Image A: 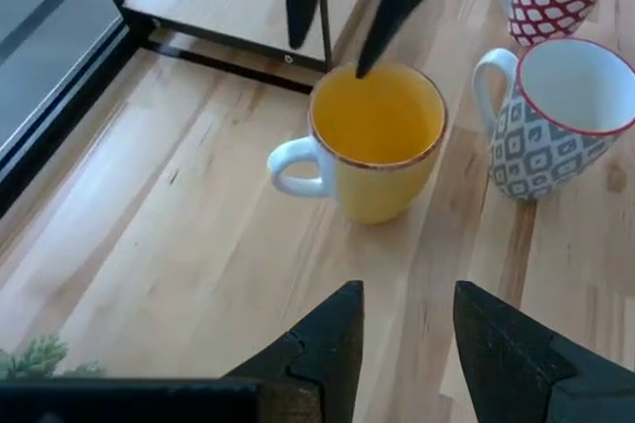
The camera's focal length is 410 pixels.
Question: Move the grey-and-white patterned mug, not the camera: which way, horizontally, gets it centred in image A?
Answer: left

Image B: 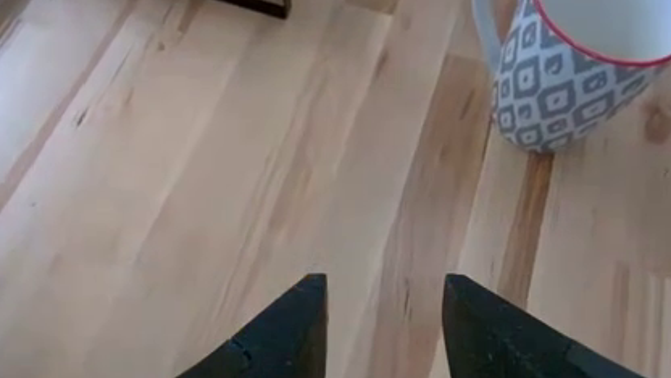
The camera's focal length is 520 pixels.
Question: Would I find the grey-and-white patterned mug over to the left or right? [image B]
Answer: right

